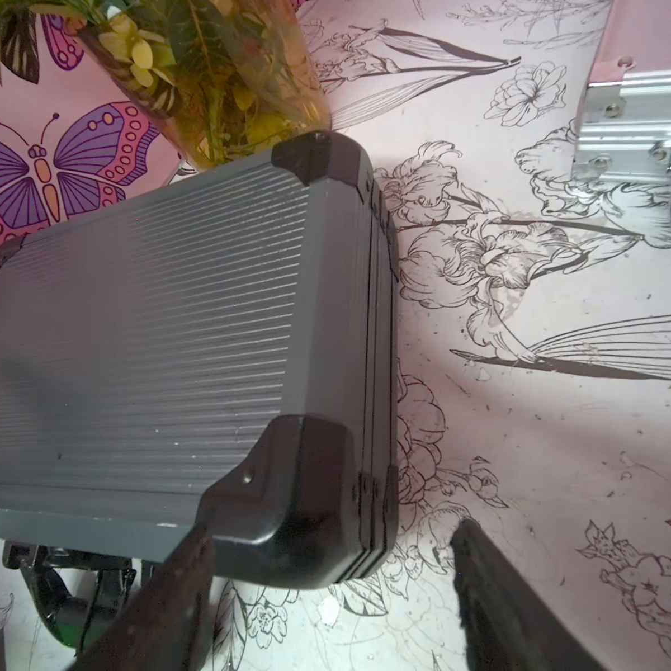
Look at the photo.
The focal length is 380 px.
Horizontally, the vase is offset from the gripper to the left.
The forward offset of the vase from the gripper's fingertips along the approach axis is 273 mm.
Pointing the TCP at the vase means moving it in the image up.
